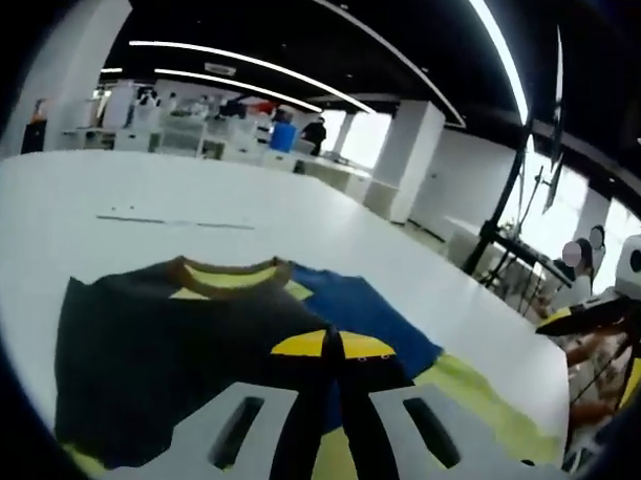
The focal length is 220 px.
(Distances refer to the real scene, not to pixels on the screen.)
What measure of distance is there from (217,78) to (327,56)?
12.049 feet

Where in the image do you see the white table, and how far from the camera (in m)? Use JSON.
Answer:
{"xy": [196, 201], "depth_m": 0.365}

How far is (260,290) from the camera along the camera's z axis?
0.21 metres

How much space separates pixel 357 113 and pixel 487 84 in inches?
163.94

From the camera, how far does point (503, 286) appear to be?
56.22 inches

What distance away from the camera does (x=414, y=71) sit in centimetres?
248.2

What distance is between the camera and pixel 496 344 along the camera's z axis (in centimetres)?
22.7

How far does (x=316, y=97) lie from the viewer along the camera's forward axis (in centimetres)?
583.4

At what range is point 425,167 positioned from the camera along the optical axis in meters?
4.15

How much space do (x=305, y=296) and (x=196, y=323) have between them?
0.384ft

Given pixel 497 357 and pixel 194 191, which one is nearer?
pixel 497 357

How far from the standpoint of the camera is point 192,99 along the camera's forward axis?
174.10 inches

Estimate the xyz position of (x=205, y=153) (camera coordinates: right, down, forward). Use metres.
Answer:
(-1.160, -0.854, 1.890)

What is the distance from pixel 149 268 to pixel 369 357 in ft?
0.71

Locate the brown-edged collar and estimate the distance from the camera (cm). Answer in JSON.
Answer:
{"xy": [228, 270], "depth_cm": 22.5}

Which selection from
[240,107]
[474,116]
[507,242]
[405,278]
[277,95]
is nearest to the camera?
[405,278]

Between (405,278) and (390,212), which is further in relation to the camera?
(390,212)

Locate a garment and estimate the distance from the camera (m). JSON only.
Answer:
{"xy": [196, 337], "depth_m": 0.134}

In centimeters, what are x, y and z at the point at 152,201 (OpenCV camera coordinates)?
(-29.5, -6.6, 30.4)

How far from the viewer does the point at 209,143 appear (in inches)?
72.59
